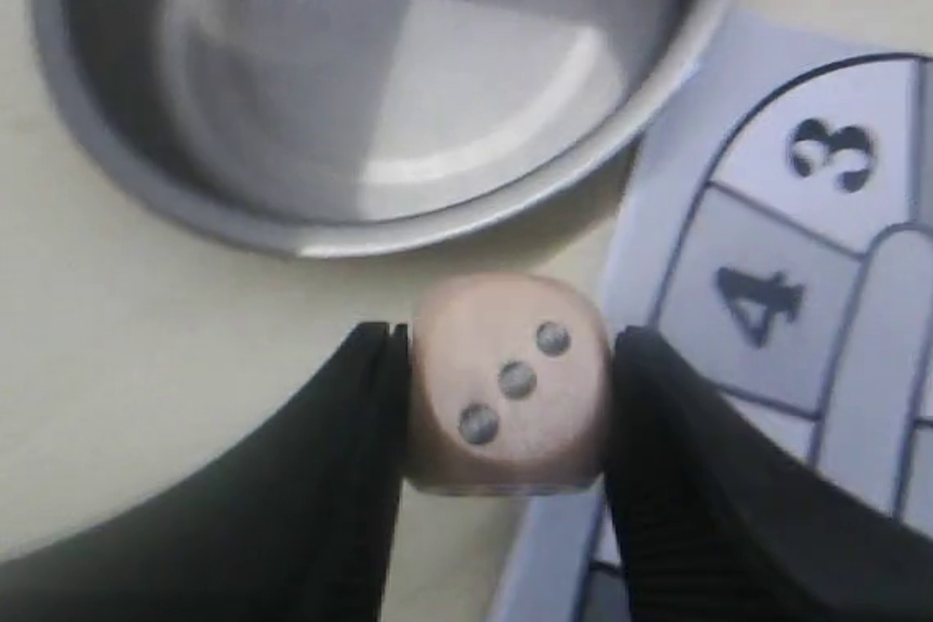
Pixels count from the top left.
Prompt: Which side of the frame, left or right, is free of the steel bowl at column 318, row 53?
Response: right

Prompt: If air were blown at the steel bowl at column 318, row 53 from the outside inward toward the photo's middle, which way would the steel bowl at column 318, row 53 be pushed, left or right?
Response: right

